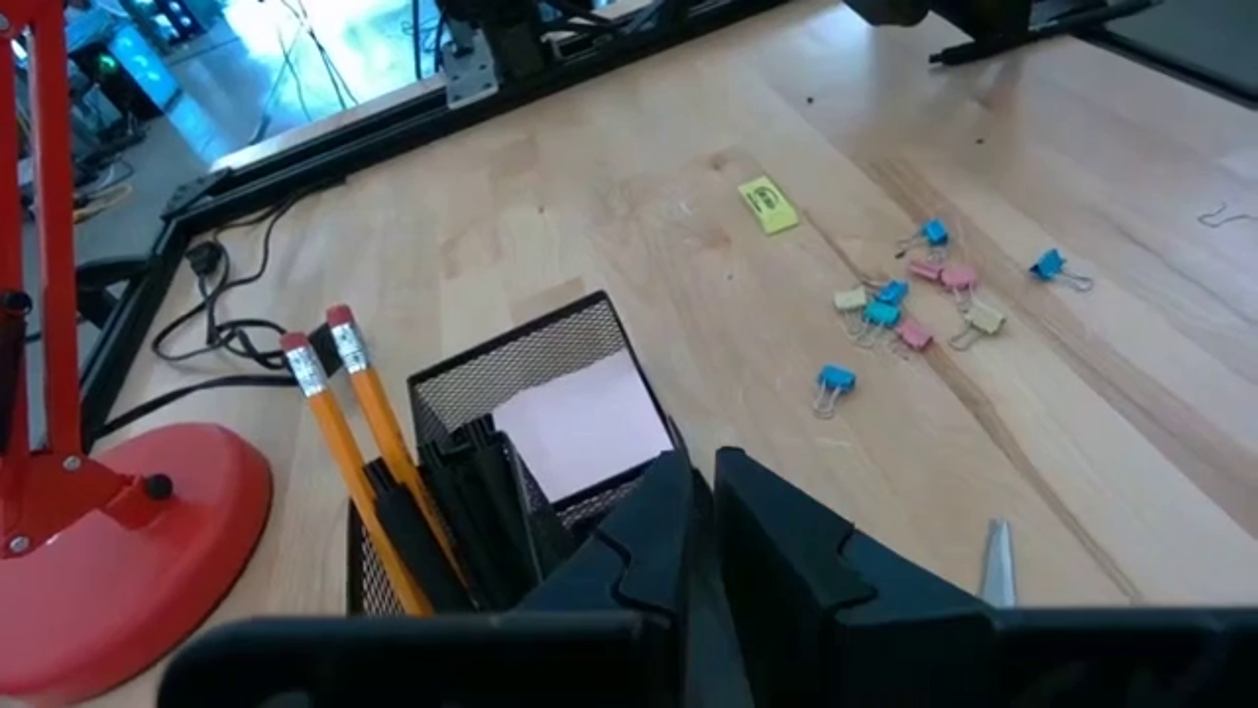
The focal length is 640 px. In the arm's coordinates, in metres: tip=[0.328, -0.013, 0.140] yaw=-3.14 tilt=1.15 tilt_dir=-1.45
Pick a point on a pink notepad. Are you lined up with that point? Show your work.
Pink notepad: pixel (580, 433)
Going straight down, the gripper lands: below the image
Gap right in the image ≈ -0.074 m
Gap up in the image ≈ 0.127 m
Image right, in the arm's axes = (cos(yaw), sin(yaw)) = (cos(-3.14), sin(-3.14)) = (-1.000, -0.002)
Image up, in the arm's axes = (-sin(yaw), cos(yaw)) = (0.002, -1.000)
Move = gap right × image right + gap up × image up = -0.074 × (-1.000, -0.002) + 0.127 × (0.002, -1.000) = (0.074, -0.127) m
Target = tip + move = (0.328, -0.013) + (0.074, -0.127) = (0.402, -0.140) m
Distance to move = √(0.074² + (-0.127)²) = 0.147 m
Lined up (within 0.02 m)? 0.147 ≥ 0.02, so no
